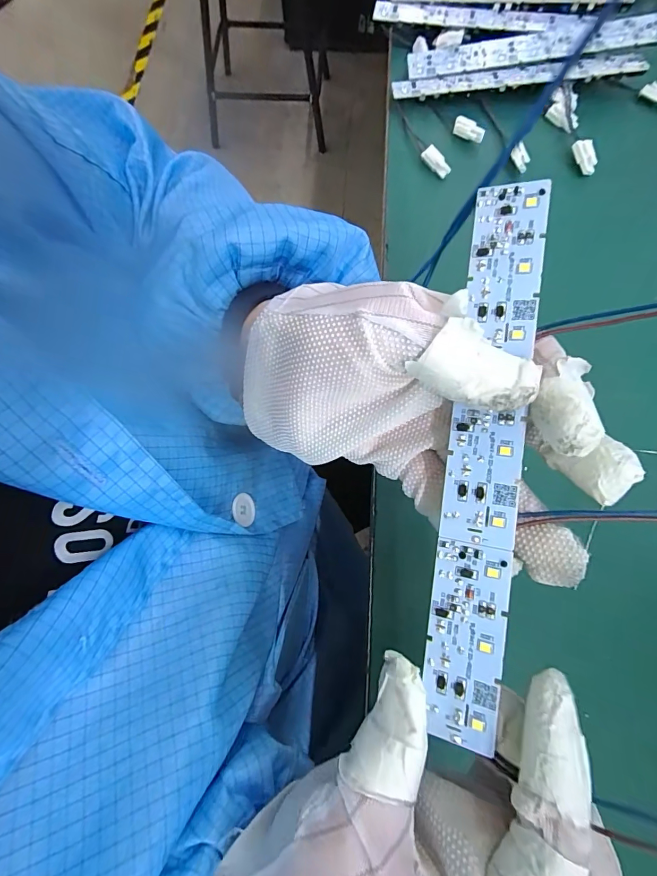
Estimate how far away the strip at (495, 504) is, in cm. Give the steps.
Endpoints: (517, 185), (455, 744)
True size ≈ 19.4 cm
Apparent size = √((517 − 455)² + (744 − 185)²) = 562 px
Focal length ≈ 400 px
Depth = focal length × true size ÷ apparent size = 400 × 19.4 ÷ 562 = 13.8 cm
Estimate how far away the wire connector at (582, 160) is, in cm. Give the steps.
Endpoints: (579, 139), (589, 176)
True size ≈ 2.9 cm
Apparent size = √((589 − 579)² + (176 − 139)²) = 38 px
Depth = focal length × true size ÷ apparent size = 400 × 2.9 ÷ 38 = 30.5 cm
